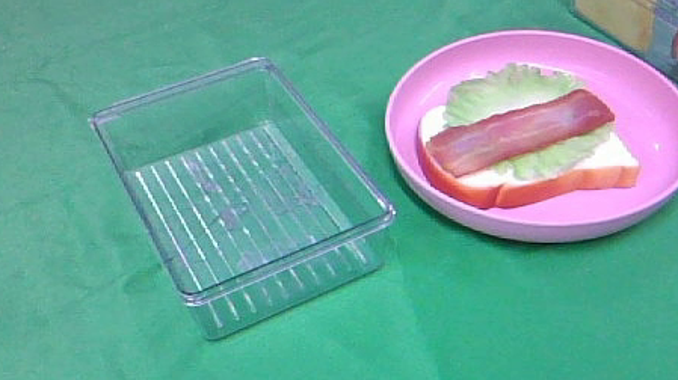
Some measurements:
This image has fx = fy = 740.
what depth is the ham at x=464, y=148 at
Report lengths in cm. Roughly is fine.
50 centimeters
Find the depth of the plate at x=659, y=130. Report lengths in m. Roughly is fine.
0.53 meters
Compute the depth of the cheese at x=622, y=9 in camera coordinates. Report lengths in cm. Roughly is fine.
60 centimeters
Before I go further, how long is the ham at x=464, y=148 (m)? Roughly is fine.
0.13 meters
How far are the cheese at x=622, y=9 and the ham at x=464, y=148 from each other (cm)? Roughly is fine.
22 centimeters
